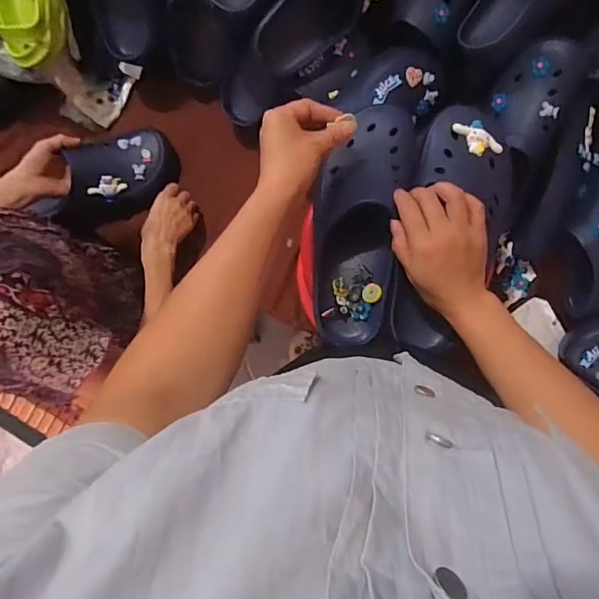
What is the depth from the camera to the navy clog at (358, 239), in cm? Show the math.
Opposite edges: (378, 105), (336, 345)
Actual span parallel to the image plane ≈ 28.4 cm
Apparent span = √((378 − 336)² + (345 − 105)²) = 244 px
Focal length ≈ 470 px
Distance = focal length × actual span ÷ apparent span = 470 × 28.4 ÷ 244 = 54.7 cm
